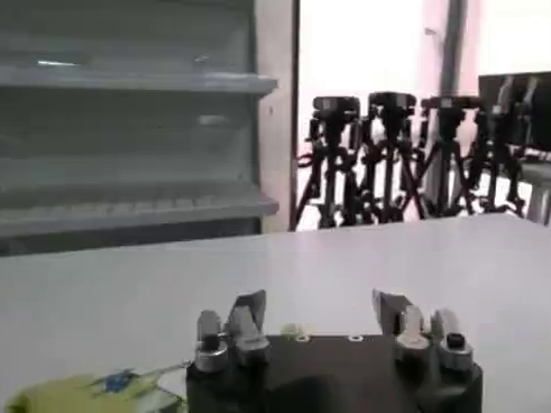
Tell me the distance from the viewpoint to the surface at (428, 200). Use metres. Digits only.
1.605
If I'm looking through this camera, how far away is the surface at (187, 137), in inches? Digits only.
54.3
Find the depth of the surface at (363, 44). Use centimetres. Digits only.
171.0
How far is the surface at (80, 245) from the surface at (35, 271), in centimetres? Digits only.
85.3
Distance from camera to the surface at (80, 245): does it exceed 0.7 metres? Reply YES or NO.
YES.
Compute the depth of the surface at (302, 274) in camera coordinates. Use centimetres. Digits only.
51.6
